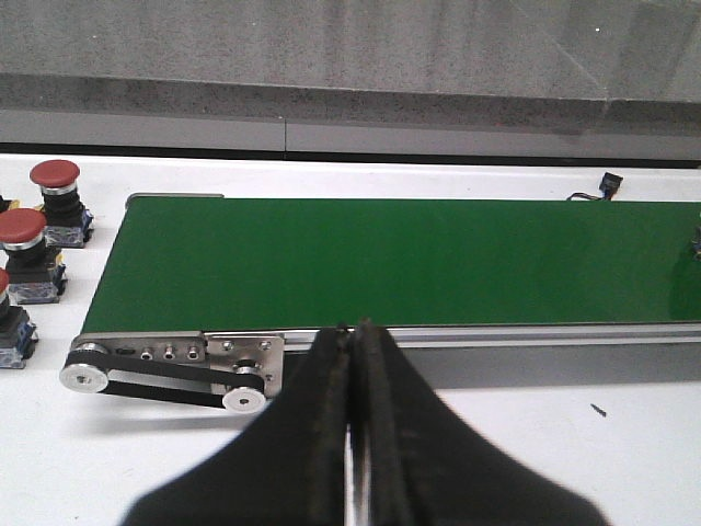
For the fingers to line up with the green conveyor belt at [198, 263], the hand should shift 110 mm to the left.
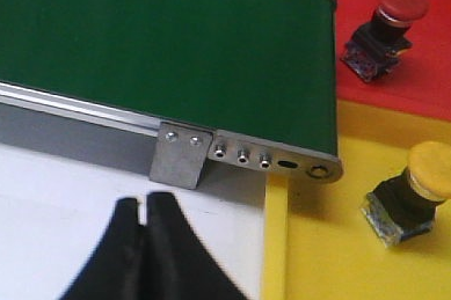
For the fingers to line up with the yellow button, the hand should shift 175 mm to the right.
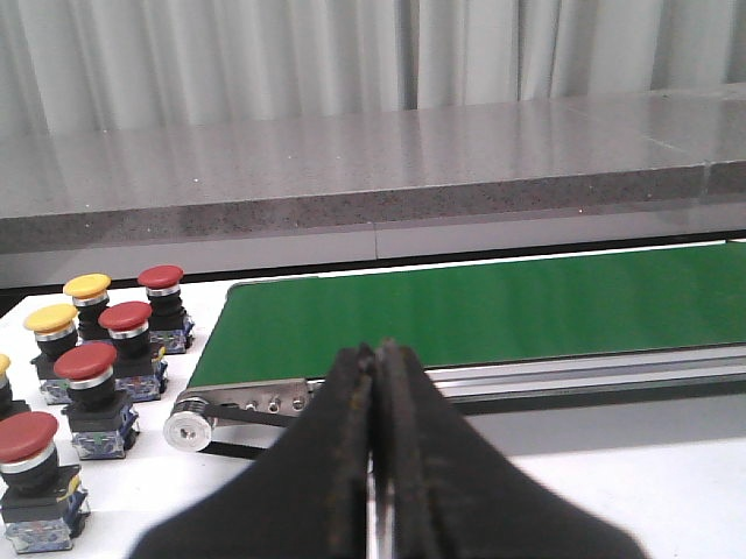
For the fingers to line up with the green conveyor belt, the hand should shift 219 mm to the right.
